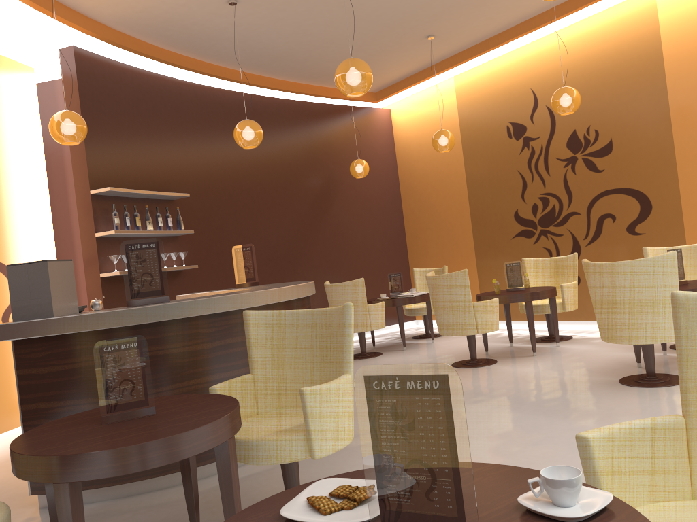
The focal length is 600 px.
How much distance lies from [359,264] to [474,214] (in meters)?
2.01

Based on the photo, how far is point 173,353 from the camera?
3.63 m

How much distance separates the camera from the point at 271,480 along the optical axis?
3532 mm

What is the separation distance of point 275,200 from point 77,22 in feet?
11.8

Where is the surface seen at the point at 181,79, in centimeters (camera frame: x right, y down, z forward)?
(-219, -239, 791)

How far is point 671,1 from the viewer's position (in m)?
6.63

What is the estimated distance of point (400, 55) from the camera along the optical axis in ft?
27.5

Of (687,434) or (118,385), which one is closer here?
(687,434)

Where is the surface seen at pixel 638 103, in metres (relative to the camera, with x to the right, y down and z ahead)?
(3.38, -1.83, 7.02)

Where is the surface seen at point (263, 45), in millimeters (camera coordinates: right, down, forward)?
(-1043, -2652, 7429)

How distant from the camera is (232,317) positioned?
3868 millimetres

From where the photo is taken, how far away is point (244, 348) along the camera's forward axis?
3.91m

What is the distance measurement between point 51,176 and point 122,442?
6022 mm

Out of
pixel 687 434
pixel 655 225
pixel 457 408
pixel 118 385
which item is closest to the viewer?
pixel 457 408

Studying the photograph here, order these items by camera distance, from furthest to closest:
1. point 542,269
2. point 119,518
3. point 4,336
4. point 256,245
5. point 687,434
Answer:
1. point 256,245
2. point 542,269
3. point 4,336
4. point 119,518
5. point 687,434

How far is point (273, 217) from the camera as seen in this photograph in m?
8.76

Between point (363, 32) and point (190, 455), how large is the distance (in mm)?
6327

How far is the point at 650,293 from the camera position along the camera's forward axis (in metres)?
4.42

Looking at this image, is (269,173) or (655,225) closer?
(655,225)

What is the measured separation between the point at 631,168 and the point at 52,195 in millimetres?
6908

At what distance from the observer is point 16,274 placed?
3562mm

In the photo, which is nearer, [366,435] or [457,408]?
[457,408]

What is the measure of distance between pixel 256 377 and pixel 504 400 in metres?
2.29
